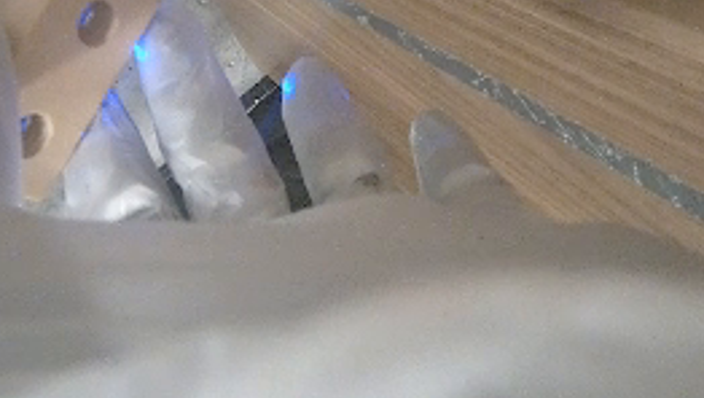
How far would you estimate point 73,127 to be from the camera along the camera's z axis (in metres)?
0.12

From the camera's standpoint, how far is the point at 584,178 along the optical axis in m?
0.31

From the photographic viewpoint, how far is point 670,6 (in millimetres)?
200

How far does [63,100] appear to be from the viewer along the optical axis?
12.0 centimetres

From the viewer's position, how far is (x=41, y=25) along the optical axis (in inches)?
4.37

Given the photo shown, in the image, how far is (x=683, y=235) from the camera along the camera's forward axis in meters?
0.28

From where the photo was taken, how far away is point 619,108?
25.3 cm

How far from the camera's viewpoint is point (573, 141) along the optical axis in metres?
0.29

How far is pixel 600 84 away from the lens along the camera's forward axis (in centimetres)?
25.2
